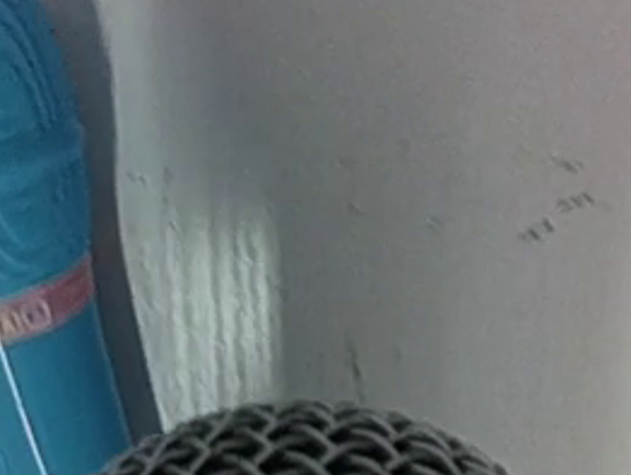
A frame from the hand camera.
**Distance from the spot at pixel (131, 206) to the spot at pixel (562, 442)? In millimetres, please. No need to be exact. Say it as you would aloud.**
One hundred twenty-three millimetres.

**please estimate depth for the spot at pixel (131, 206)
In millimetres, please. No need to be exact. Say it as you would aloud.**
One hundred eighty-four millimetres.

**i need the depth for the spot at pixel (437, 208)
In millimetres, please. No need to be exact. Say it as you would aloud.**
One hundred eighty-five millimetres.

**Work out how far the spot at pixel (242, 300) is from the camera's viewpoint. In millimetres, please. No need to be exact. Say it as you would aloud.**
One hundred ninety-one millimetres.

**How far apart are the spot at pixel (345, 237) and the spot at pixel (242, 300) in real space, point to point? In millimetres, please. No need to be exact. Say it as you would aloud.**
Twenty-eight millimetres.

